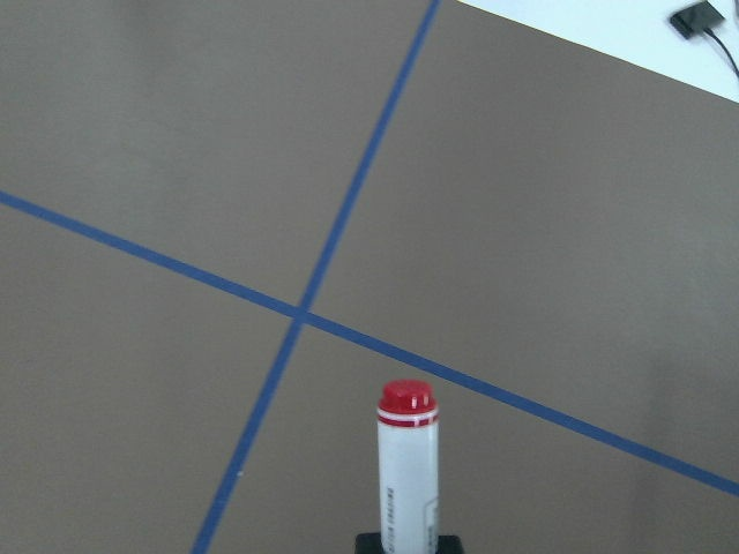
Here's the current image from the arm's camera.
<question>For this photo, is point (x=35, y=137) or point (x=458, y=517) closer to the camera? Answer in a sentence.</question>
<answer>Of point (x=35, y=137) and point (x=458, y=517), the lower depth value goes to point (x=458, y=517).</answer>
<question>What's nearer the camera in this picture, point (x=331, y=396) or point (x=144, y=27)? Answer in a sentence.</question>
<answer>Of the two, point (x=331, y=396) and point (x=144, y=27), the one nearest the camera is point (x=331, y=396).</answer>
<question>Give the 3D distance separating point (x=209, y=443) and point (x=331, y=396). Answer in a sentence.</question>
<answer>Point (x=331, y=396) lies at a distance from point (x=209, y=443) of about 0.096 m.</answer>
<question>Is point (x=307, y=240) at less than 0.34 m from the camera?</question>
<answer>No.</answer>
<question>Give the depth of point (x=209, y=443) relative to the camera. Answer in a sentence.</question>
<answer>The range from the camera to point (x=209, y=443) is 0.394 m.</answer>
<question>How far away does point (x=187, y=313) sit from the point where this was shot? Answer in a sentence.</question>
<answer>As far as I can tell, point (x=187, y=313) is 0.429 m from the camera.</answer>
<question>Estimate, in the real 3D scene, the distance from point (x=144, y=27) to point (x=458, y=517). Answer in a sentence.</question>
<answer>The vector from point (x=144, y=27) to point (x=458, y=517) has a length of 0.532 m.</answer>
